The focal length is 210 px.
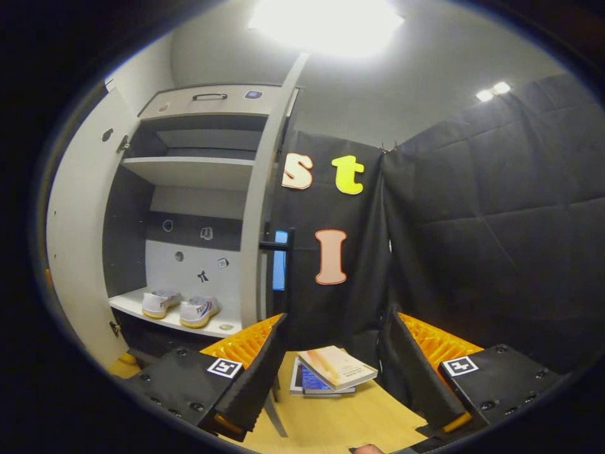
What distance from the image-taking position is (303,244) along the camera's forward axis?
3.198 ft

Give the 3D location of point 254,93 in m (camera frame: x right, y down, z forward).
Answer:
(-0.165, -0.442, 0.458)

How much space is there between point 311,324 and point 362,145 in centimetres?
122.3

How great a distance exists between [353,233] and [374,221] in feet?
0.47

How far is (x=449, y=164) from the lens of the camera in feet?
2.01

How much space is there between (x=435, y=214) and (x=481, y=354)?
775 mm

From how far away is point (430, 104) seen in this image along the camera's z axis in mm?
1002

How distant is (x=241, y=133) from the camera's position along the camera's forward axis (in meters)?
0.54

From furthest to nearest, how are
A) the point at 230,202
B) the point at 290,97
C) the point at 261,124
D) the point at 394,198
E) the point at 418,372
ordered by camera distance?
the point at 394,198
the point at 230,202
the point at 261,124
the point at 290,97
the point at 418,372

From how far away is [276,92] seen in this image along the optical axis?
0.47 meters

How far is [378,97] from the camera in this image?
45.24 inches

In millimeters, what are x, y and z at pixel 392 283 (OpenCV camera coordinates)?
(463, 338, 935)

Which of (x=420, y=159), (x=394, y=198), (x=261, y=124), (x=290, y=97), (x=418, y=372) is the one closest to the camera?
(x=418, y=372)

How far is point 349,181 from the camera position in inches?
42.52

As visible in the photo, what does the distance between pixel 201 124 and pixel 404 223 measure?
97.0 cm

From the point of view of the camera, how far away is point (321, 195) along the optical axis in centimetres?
103.8

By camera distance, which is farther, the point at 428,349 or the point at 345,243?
the point at 345,243

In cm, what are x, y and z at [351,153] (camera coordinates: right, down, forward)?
(27.9, -50.8, 112.0)

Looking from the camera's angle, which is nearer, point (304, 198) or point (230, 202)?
point (230, 202)

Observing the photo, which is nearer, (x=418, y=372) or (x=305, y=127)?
(x=418, y=372)

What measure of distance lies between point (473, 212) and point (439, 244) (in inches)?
7.94

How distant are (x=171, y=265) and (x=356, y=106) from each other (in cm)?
150.3

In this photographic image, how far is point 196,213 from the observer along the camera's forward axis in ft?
2.10
